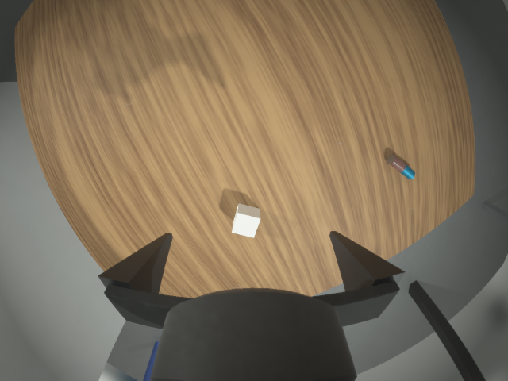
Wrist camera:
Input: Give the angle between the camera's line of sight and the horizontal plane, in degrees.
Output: 70°
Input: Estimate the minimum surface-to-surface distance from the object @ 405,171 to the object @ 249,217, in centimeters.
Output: 17.5 cm
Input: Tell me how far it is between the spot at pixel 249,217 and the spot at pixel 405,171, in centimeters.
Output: 21.0 cm
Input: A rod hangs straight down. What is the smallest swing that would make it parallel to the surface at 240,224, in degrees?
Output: 90°
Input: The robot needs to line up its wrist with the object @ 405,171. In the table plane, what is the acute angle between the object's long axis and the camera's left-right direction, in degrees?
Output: 24°
